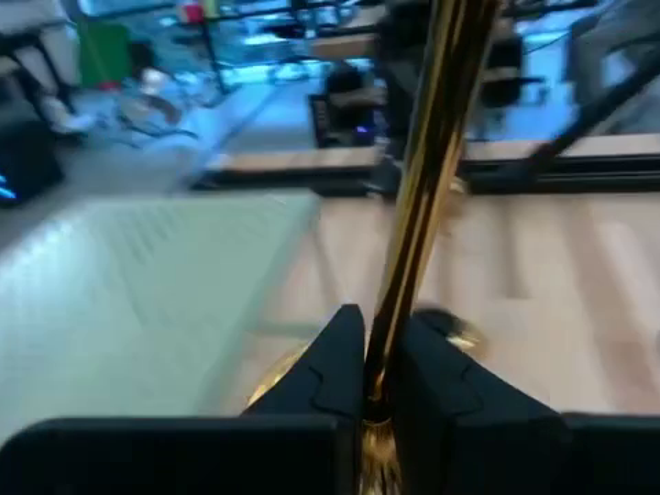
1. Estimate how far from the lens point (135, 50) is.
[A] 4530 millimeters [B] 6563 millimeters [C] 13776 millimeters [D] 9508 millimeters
A
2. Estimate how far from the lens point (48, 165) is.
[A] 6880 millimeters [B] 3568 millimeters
B
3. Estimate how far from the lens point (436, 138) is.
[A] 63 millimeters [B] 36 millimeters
A
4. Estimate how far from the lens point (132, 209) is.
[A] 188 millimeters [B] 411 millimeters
B
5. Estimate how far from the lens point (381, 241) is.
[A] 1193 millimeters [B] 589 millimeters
B
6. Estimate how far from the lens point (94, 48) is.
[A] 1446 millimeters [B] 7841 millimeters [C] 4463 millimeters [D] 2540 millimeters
C
